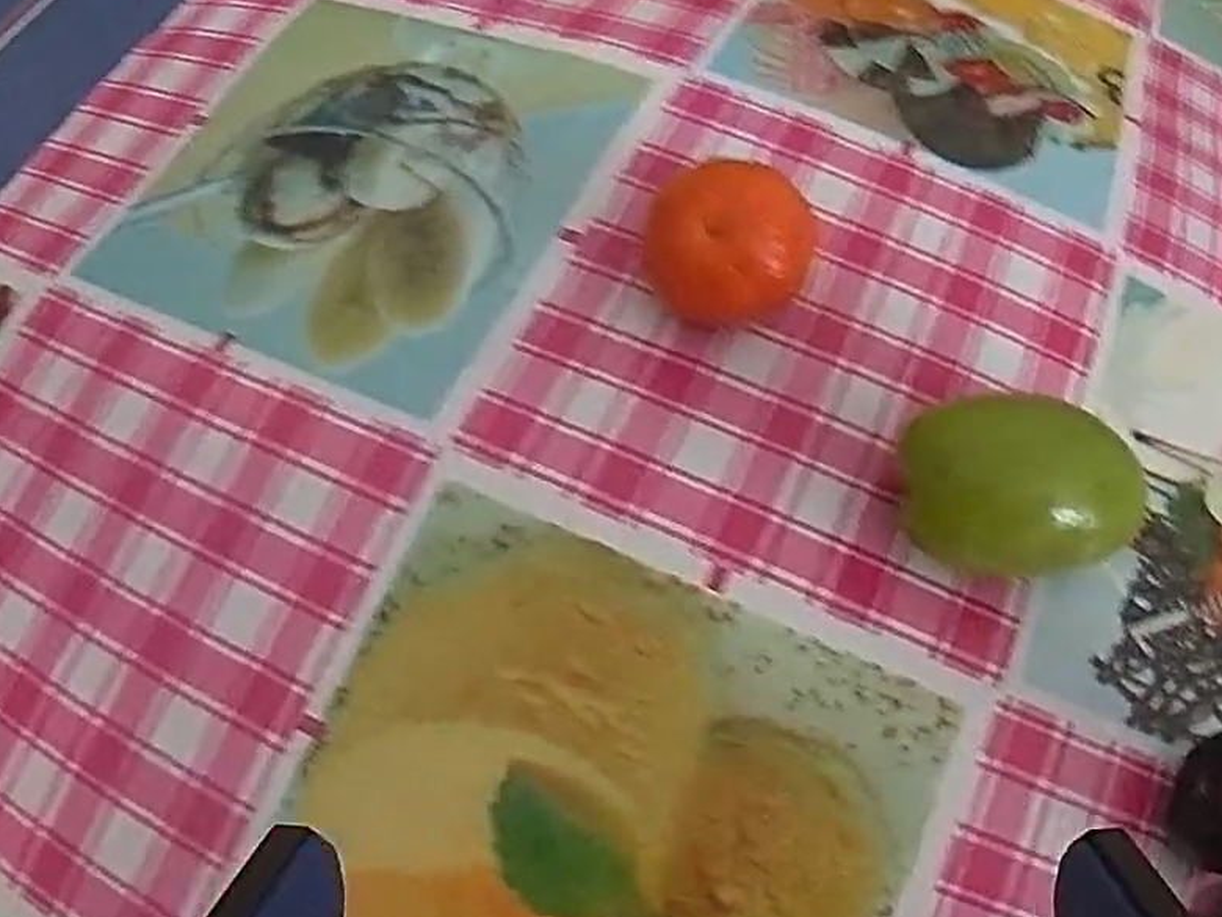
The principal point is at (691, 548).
Where in 3D space is the tangerine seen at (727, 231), relative to the camera? Use the camera axes x right, y down, z forward and give the answer in inches.
(0.3, -2.7, 7.3)
